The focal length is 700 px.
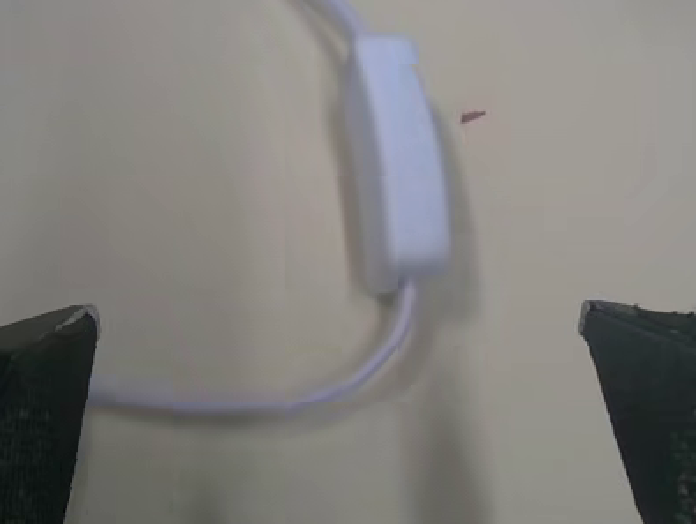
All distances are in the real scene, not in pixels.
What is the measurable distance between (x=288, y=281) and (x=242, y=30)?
8.0 centimetres

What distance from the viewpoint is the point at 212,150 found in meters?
0.181

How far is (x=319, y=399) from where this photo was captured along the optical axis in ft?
0.505

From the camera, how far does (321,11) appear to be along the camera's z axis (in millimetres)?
204

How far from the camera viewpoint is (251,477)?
0.476ft

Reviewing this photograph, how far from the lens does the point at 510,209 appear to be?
0.593ft

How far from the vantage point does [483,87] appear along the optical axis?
0.644ft

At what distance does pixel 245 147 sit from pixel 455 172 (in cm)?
5.5

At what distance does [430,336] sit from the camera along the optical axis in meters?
0.164

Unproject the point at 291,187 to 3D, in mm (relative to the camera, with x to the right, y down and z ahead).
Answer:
(-15, -19, 178)

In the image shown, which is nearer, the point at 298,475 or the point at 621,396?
the point at 621,396

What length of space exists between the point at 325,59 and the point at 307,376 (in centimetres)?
9.2

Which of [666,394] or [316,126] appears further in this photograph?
[316,126]

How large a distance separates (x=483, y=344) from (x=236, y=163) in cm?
7.7

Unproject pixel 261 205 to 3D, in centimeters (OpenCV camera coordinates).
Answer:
(-2.2, -1.4, 17.5)

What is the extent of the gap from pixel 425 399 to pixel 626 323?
72 millimetres

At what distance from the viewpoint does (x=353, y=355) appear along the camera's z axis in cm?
16.0

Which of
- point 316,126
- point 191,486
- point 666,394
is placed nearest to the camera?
point 666,394

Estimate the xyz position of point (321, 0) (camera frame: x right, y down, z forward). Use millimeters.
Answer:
(-8, -77, 205)

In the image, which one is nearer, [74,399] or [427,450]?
[74,399]

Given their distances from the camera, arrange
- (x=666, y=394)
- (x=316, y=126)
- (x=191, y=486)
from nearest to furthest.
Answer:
(x=666, y=394) < (x=191, y=486) < (x=316, y=126)

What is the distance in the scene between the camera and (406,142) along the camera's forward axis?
0.159 m

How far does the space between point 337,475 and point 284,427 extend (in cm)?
1.5
